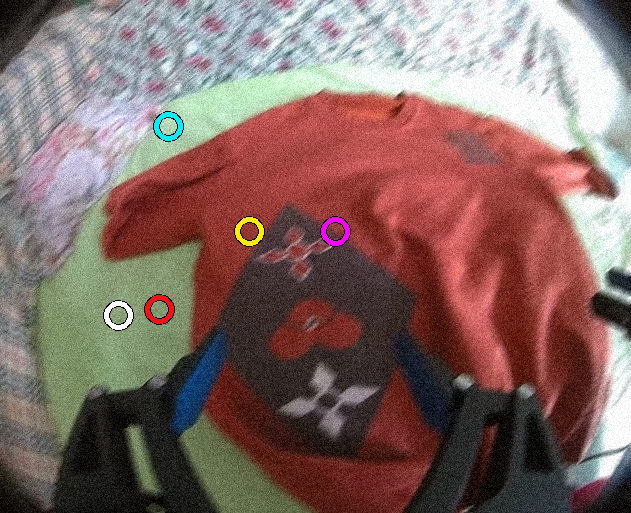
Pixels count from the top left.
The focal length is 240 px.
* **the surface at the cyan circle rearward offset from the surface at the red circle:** 19 centimeters
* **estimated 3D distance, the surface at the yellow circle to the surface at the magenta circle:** 9 centimeters
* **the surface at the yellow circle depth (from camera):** 25 centimeters
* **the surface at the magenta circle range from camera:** 24 centimeters
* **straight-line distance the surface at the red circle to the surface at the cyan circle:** 43 centimeters
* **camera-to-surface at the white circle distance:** 22 centimeters
